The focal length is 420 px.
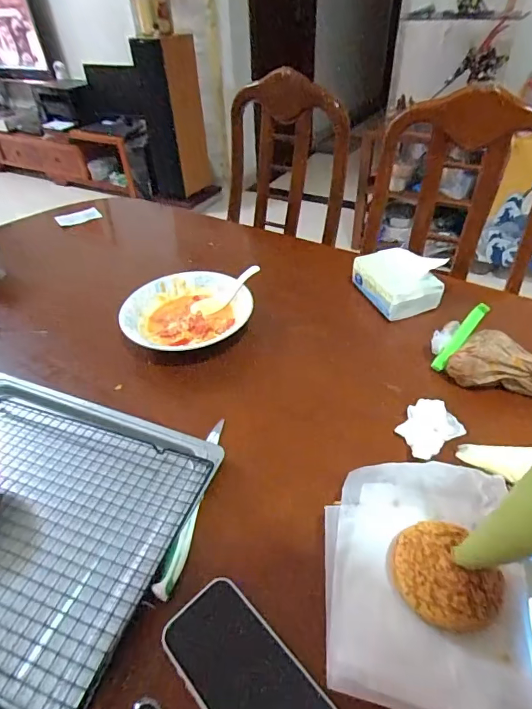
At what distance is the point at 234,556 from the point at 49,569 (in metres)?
0.17

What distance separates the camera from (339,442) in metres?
0.53

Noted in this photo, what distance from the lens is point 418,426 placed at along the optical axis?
20.11 inches

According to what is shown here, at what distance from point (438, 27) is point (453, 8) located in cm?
7.1

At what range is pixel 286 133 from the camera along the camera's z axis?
1.09 meters

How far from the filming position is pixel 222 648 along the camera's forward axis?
0.35m

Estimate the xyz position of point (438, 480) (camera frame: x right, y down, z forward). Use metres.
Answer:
(0.171, 0.125, 0.422)

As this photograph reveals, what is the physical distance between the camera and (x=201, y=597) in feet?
1.24

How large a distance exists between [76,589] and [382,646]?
0.884ft

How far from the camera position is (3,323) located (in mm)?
748

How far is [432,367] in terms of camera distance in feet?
1.93

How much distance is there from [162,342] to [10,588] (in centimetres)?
34.3

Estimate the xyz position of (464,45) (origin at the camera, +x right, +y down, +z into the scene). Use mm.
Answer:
(810, -1263, 1733)

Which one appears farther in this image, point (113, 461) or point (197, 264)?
point (197, 264)

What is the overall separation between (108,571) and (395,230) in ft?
6.79

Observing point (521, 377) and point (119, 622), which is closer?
point (119, 622)

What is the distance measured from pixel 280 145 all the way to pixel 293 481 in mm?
947

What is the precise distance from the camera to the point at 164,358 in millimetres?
650

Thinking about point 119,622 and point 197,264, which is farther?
point 197,264

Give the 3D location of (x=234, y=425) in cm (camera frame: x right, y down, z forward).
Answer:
(-4.1, 9.3, 55.3)

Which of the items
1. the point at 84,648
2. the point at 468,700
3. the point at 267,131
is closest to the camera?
the point at 468,700

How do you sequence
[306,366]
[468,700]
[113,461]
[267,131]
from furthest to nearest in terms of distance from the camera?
1. [267,131]
2. [306,366]
3. [113,461]
4. [468,700]

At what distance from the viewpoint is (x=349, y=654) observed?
31.5 cm
